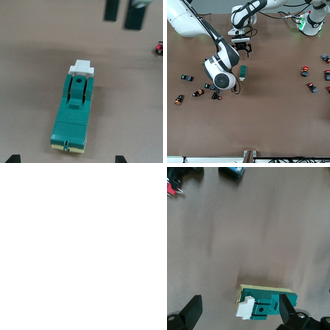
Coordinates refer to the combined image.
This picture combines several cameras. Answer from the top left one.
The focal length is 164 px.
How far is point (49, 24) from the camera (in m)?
0.433
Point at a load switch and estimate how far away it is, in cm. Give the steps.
Location: (73, 113)
Edge pixels: (61, 102), (90, 109)
Size in the image = √((90 - 61)² + (109 - 102)²) = 30 px
Real size ≈ 4.3 cm
Distance from the camera = focal length · real size / size in the image = 164 · 4.3 / 30 = 23.5 cm
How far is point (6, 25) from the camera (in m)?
0.427
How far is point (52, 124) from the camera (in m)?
0.248
